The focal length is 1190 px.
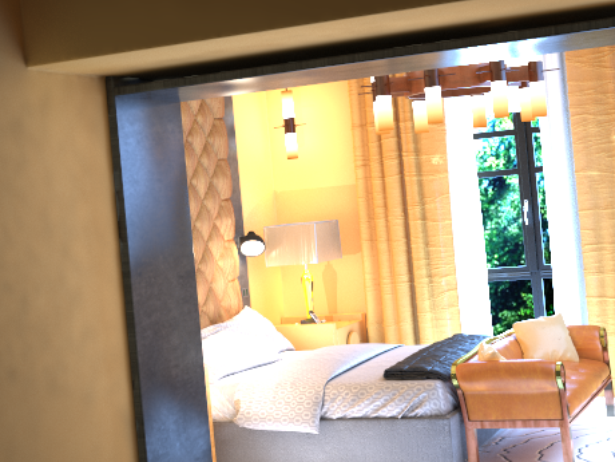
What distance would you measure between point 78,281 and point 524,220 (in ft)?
16.1

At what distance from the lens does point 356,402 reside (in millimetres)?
6710

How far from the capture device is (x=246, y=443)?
697 cm

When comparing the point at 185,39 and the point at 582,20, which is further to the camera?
the point at 582,20

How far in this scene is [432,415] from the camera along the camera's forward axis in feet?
21.5

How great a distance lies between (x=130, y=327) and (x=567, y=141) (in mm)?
4380

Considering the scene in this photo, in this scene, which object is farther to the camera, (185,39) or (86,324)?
(86,324)

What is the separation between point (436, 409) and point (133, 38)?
9.94ft

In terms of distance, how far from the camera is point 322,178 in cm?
937

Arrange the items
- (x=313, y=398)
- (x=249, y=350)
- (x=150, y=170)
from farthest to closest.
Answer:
(x=249, y=350) → (x=313, y=398) → (x=150, y=170)

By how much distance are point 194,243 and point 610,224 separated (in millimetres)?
2932

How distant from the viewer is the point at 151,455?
5.21 meters

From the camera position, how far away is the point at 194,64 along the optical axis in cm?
501

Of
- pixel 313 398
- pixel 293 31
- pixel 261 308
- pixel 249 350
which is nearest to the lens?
pixel 293 31

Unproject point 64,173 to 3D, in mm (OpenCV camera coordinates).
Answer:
(-984, -234, 4825)

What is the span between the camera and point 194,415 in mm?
5577

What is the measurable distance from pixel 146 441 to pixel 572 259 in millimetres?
4253

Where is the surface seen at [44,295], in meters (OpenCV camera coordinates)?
(-1.02, 0.25, 4.64)

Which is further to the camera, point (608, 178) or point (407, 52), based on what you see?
point (608, 178)

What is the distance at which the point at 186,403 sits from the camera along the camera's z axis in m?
5.52

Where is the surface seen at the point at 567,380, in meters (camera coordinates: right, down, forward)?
(1.53, 0.88, 6.98)

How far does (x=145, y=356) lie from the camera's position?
5212 millimetres

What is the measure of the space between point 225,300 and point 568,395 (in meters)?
2.81
